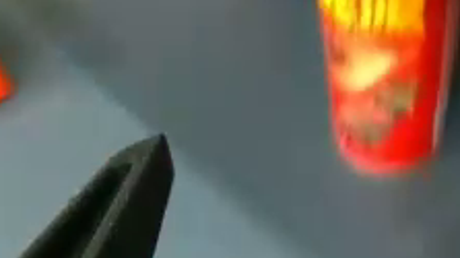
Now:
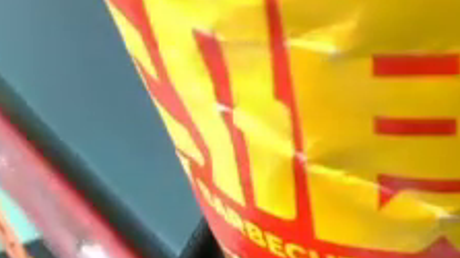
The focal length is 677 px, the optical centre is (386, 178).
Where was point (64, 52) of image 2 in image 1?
out of view
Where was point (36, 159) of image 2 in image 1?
out of view
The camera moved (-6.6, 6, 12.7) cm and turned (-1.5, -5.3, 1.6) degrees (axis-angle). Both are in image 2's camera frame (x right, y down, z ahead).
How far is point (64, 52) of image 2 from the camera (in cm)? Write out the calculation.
In image 1: out of view, so can't triangulate
Estimated depth: about 30.1 cm
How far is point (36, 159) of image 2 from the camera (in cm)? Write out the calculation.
In image 1: out of view, so can't triangulate
Estimated depth: about 26.1 cm
